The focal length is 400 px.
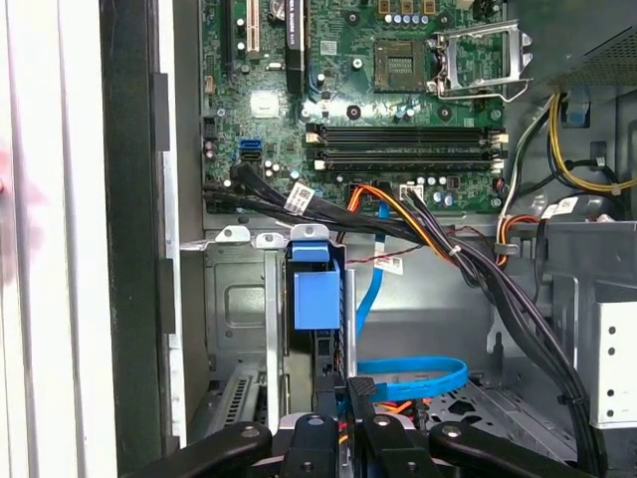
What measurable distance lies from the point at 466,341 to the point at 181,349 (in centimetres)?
26.5

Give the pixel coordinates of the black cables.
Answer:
(248,183)

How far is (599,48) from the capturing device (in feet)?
0.776

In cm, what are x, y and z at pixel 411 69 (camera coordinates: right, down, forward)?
(7.8, -14.1, 31.9)

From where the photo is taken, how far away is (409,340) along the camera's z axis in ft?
1.138

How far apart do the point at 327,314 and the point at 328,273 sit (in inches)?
0.74

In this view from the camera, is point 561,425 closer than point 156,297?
No

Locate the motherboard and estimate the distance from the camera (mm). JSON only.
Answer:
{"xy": [269, 129], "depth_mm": 315}

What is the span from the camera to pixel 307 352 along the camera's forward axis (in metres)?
0.185

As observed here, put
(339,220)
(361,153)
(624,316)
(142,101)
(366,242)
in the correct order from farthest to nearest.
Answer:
(361,153)
(366,242)
(339,220)
(624,316)
(142,101)

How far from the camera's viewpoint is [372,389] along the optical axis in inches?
5.88

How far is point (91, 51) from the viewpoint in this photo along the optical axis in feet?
1.057

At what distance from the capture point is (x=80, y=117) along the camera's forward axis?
325 mm

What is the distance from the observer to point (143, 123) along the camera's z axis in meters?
0.157

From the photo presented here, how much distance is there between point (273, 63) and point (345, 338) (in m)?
0.228

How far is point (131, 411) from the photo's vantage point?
0.161m

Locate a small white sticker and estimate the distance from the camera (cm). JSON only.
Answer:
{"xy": [326, 48], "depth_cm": 31.5}

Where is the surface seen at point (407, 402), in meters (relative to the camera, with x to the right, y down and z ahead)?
(0.047, 0.081, 0.201)

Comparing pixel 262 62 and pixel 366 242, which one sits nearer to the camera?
pixel 366 242

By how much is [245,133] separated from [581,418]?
28.9cm
